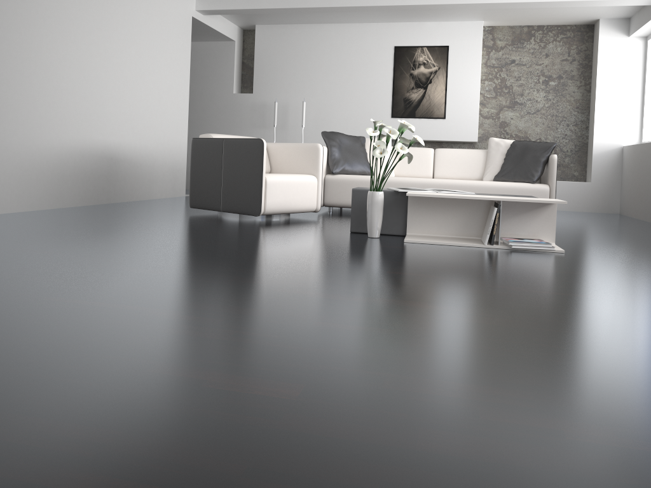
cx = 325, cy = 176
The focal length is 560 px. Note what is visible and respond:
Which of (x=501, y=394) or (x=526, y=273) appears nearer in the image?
(x=501, y=394)

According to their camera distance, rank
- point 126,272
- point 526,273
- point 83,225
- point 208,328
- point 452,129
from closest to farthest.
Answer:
point 208,328
point 126,272
point 526,273
point 83,225
point 452,129

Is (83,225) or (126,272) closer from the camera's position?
(126,272)

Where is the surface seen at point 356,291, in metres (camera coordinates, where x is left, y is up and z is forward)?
(-0.12, -0.44, 2.12)

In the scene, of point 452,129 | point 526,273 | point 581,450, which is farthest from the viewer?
point 452,129

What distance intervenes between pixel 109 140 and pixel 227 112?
3080mm

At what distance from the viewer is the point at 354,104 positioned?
314 inches

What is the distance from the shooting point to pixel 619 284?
8.18 ft

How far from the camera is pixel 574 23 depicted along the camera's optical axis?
24.6ft

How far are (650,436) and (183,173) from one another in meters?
6.43

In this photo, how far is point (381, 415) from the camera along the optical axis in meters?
1.08

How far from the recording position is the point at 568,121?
24.9 feet

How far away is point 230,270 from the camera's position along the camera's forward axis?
244cm

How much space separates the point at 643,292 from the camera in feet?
7.66

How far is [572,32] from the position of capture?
7.55 metres

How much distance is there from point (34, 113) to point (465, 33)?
5454 mm

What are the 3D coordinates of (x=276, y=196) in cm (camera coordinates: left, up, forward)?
(39, -16, 448)

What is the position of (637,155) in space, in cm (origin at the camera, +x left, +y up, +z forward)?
(-366, 25, 657)

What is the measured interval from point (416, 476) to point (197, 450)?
356 millimetres

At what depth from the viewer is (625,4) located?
6.09 m

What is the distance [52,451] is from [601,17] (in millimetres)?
7797

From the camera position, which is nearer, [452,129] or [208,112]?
[452,129]

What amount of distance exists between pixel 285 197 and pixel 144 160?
90.4 inches
